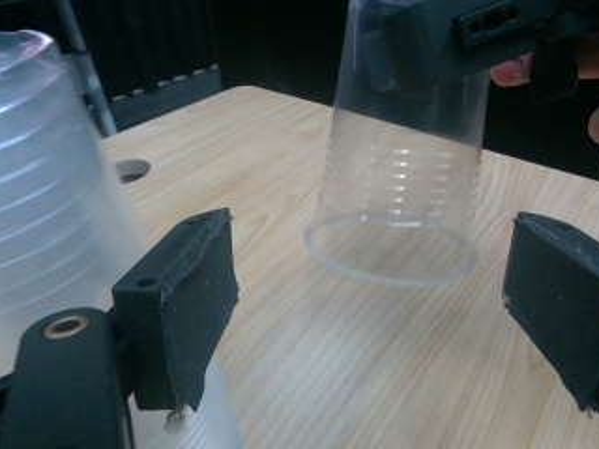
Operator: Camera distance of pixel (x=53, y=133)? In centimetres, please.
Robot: About 8.3cm.
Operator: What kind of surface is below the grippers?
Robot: A light wood-grain tabletop
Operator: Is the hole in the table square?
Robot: No, it's round
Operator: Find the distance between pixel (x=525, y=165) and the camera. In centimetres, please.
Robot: About 39.3cm.
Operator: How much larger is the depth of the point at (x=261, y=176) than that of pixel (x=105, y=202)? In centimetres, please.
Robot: About 30.0cm.
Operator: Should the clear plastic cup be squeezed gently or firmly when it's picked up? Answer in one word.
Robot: Gently
